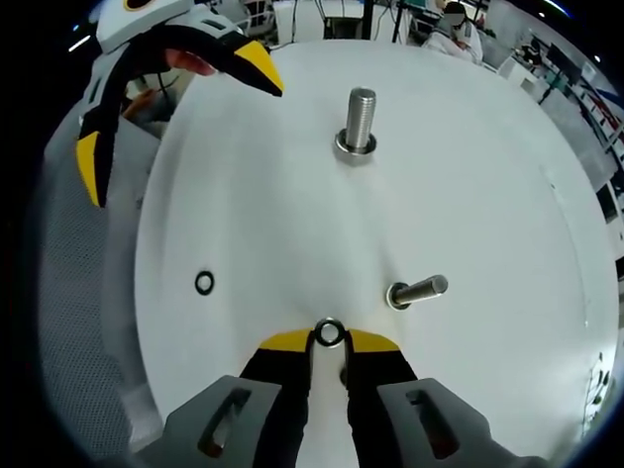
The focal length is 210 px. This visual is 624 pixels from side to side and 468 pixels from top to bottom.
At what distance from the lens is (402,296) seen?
0.110 m

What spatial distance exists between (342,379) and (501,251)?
177 mm

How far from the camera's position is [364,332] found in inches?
3.95

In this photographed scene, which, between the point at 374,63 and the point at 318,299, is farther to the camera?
the point at 374,63

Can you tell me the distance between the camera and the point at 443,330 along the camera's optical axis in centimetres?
11.8

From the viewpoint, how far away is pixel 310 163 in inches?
6.94

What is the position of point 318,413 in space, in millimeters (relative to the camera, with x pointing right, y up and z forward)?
(3, -120, 103)

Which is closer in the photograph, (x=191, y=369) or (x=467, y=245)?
(x=191, y=369)

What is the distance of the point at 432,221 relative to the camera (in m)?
0.150

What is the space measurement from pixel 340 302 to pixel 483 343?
128 mm

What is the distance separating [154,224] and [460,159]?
32.3 centimetres

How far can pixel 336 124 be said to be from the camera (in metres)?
0.196

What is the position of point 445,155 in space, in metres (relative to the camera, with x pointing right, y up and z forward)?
(0.138, 0.083, 0.177)

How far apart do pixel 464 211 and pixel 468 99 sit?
0.267 m

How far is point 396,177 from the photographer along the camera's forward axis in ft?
0.548

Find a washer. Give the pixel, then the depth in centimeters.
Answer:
[330, 331], 12.4 centimeters

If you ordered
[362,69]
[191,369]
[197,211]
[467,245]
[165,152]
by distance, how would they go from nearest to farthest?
[191,369] → [467,245] → [197,211] → [165,152] → [362,69]

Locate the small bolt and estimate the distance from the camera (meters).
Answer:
[420, 290], 0.088 meters

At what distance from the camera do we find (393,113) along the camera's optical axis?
0.667 feet
